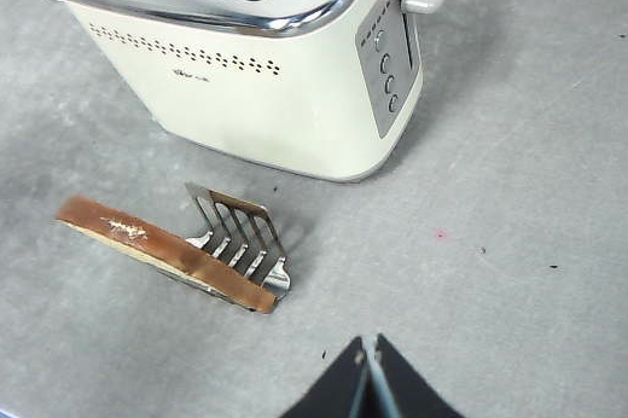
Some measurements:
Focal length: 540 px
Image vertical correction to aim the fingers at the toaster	up
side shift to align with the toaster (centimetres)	left by 5.6
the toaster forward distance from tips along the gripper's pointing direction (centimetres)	25.7
